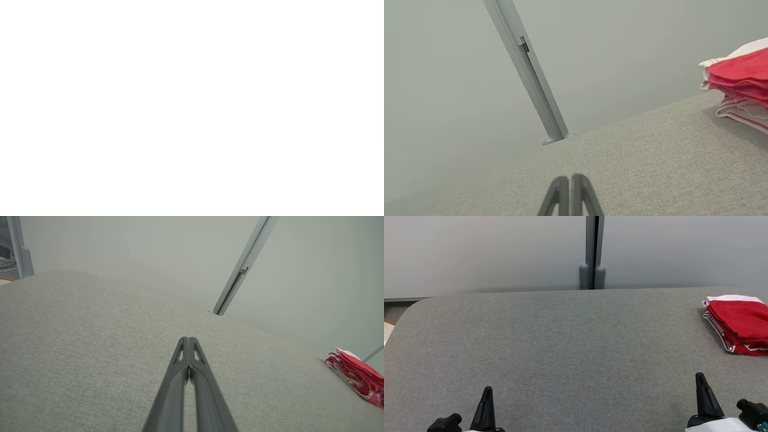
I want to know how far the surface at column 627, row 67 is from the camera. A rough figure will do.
Approx. 723mm.
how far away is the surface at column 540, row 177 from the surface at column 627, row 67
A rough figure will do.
Approx. 436mm.
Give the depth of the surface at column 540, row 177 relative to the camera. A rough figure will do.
Approx. 361mm.
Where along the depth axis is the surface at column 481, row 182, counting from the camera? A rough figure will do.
Approx. 417mm.
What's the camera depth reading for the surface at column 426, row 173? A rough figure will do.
Approx. 862mm.
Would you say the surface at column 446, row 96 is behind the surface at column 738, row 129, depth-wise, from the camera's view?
Yes.
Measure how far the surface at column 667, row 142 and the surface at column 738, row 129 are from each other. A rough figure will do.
Approx. 71mm.
